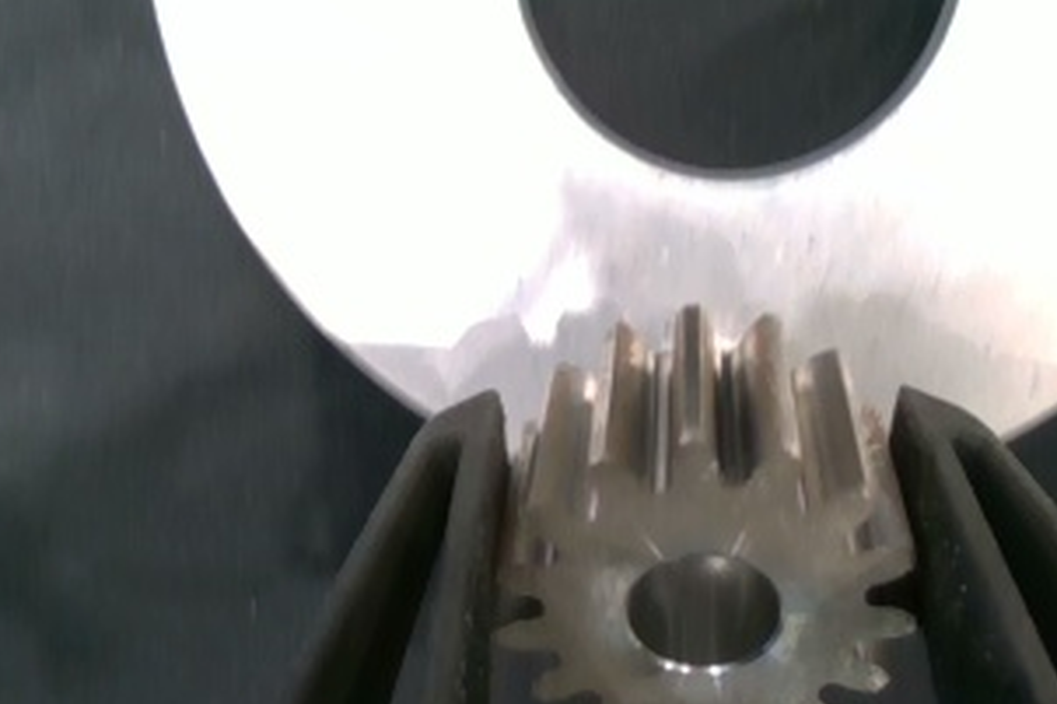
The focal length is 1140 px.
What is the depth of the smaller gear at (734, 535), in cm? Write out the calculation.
Real size ≈ 3.6 cm
Edge pixels: (519, 522), (910, 546)
Size in the image = √((910 - 519)² + (546 - 522)²) = 392 px
Distance from the camera = focal length · real size / size in the image = 1140 · 3.6 / 392 = 10.5 cm
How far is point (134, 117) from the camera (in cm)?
14.9
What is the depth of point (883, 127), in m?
0.136
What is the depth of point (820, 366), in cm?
11.5
